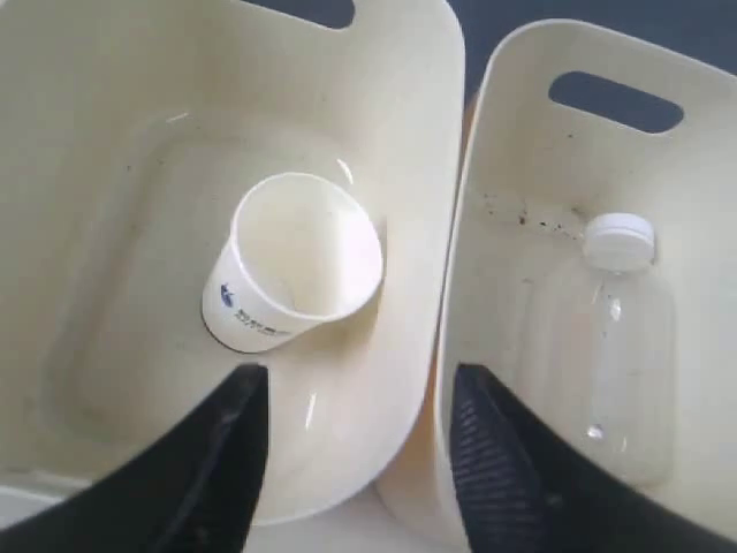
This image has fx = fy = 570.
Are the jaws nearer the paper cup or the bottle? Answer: The paper cup is the closer one.
